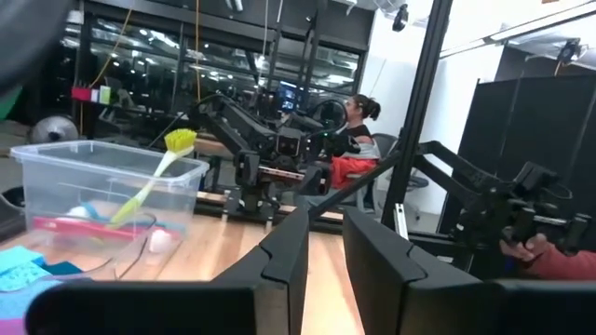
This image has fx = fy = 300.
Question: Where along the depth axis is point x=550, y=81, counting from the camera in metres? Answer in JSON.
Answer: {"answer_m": 1.91}

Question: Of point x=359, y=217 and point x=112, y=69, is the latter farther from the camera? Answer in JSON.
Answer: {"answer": true}

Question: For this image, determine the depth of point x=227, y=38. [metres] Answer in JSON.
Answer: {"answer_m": 3.94}

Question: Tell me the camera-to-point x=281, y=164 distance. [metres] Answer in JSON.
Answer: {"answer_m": 0.61}

